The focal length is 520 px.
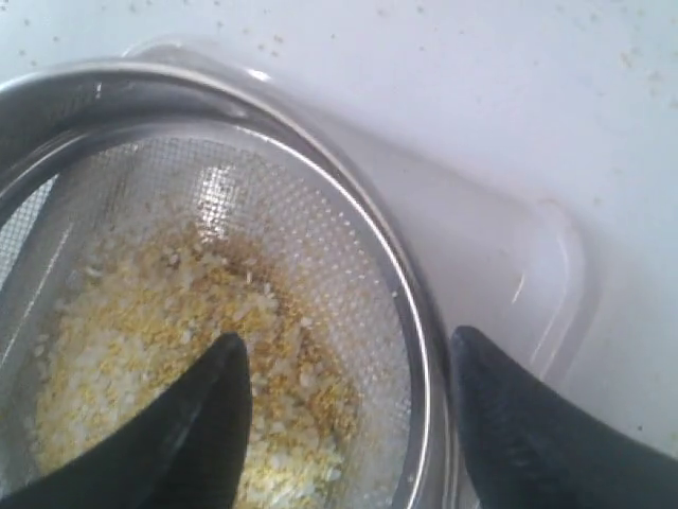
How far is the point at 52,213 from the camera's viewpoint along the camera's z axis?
0.671 feet

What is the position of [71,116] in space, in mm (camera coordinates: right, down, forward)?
(-92, -40, 181)

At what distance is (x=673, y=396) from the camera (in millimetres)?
159

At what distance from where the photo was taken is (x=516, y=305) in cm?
16.9

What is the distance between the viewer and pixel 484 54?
18.0cm

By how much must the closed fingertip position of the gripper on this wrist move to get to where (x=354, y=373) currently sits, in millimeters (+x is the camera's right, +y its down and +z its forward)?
(4, 14, 57)

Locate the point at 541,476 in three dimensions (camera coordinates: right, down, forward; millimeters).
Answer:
(26, 32, 68)

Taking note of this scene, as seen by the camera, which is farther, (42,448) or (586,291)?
(42,448)

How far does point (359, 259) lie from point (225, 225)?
52 millimetres

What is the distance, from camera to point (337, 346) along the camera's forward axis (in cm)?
17.9

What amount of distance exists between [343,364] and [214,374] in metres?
0.086

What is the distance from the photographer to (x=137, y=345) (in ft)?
0.612

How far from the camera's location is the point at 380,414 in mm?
174

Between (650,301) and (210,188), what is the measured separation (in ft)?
0.500

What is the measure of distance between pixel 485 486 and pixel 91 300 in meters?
0.156

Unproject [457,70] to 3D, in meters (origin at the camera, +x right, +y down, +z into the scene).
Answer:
(0.041, -0.056, 0.182)

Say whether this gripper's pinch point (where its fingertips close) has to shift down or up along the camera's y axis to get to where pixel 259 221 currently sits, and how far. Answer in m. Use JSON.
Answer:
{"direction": "up", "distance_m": 0.038}

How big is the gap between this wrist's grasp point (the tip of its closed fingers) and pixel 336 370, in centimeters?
5.9

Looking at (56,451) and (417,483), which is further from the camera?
(56,451)

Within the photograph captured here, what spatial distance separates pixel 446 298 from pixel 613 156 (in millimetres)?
70

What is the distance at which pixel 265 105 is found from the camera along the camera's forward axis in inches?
7.31

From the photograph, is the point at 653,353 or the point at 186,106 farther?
the point at 186,106

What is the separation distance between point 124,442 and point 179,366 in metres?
0.107

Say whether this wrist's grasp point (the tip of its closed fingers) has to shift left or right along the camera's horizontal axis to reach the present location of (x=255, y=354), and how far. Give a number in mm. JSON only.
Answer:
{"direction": "left", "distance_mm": 30}

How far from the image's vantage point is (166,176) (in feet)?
0.649
